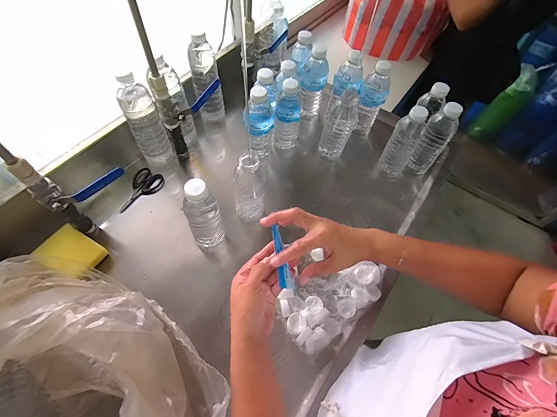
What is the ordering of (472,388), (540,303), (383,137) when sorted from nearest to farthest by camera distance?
(472,388)
(540,303)
(383,137)

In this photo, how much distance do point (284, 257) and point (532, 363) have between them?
25.2 centimetres

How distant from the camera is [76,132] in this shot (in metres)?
0.602

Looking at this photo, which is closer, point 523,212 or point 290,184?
point 290,184

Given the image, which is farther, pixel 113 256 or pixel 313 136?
pixel 313 136

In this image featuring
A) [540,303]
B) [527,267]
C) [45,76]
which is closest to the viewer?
[540,303]

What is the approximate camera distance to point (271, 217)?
403 millimetres

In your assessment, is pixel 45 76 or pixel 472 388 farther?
pixel 45 76

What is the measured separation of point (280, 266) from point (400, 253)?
168 millimetres

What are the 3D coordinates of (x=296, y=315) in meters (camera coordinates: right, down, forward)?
(0.030, 0.181, 0.488)

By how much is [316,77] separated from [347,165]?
0.218 meters

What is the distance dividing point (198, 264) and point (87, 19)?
0.504 meters

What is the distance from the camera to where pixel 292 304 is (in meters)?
0.495

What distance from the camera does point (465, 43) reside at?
78.3 cm

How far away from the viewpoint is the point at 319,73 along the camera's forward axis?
671mm

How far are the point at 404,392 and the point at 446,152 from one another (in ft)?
2.040

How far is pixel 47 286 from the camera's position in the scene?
0.440m

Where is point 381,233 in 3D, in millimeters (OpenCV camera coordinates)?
(151, 37, 422)

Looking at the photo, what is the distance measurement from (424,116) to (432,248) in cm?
26.8

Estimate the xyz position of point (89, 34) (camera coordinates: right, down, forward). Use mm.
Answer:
(-362, -333, 549)

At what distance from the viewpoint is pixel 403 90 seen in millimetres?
1014

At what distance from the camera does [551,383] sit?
197 mm

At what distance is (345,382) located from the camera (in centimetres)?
36.6
